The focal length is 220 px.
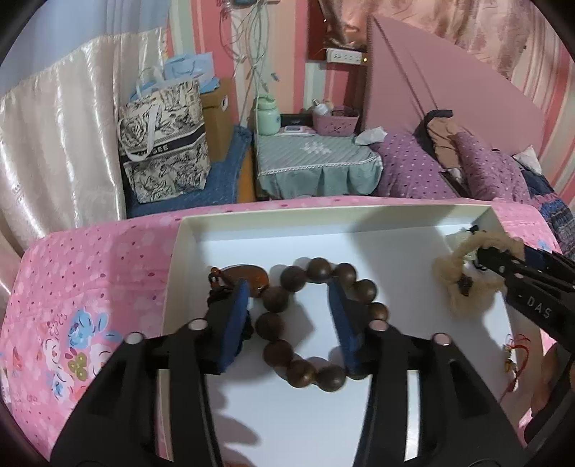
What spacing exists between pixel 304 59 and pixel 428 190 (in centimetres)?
69.9

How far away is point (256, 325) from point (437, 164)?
907 mm

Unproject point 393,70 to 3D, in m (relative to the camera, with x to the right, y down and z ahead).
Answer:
(0.426, -0.636, 0.642)

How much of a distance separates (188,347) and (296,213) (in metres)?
0.13

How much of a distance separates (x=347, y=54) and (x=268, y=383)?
1.00 m

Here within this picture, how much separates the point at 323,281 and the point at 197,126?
566 mm

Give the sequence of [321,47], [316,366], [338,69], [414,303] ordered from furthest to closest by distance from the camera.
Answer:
[338,69], [321,47], [414,303], [316,366]

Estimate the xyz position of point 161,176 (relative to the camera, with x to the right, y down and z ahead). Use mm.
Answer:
(-373, -157, 568)

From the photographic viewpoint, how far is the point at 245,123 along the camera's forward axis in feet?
3.03

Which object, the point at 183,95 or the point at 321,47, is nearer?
the point at 183,95

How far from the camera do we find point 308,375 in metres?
0.11

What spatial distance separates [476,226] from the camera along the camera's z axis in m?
0.18

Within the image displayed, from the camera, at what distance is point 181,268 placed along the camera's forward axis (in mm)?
149

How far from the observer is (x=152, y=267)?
167mm

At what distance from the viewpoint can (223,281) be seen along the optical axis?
15.5 cm

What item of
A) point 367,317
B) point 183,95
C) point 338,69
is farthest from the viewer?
point 338,69

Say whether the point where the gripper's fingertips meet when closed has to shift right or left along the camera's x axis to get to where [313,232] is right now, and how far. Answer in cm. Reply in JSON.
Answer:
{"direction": "right", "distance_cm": 2.3}

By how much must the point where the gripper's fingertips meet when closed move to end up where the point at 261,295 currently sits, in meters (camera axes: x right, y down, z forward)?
(-0.018, 0.011, 0.021)

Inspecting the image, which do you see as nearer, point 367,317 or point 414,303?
point 367,317

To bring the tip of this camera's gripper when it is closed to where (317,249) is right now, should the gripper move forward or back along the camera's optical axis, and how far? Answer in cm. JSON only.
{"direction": "forward", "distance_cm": 5.3}

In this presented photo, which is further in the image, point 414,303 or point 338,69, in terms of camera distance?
point 338,69

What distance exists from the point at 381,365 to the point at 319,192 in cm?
79.0

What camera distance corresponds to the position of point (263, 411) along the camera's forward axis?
0.359ft

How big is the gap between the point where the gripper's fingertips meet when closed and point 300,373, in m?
0.06

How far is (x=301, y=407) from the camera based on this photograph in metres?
0.11

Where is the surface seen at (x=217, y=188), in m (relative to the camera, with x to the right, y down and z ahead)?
(-0.209, -0.123, 0.640)

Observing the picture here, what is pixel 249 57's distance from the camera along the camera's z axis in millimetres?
677
